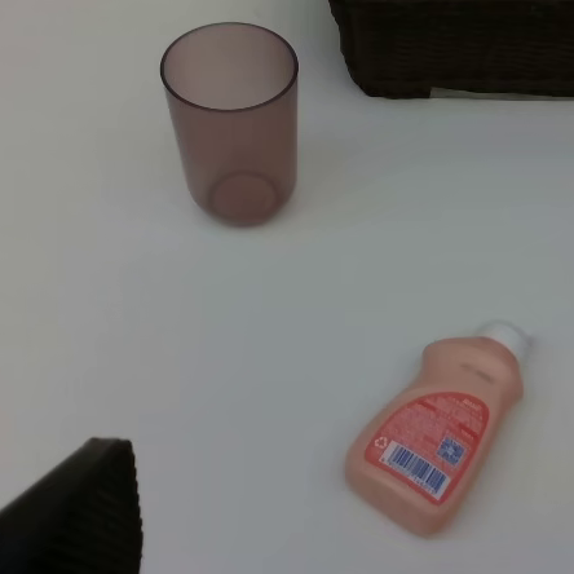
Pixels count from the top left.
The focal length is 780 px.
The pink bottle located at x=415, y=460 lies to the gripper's right.
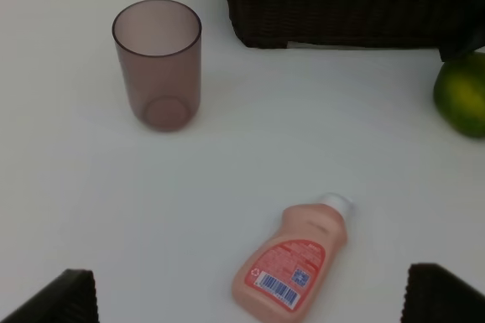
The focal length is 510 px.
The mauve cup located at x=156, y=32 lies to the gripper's left.
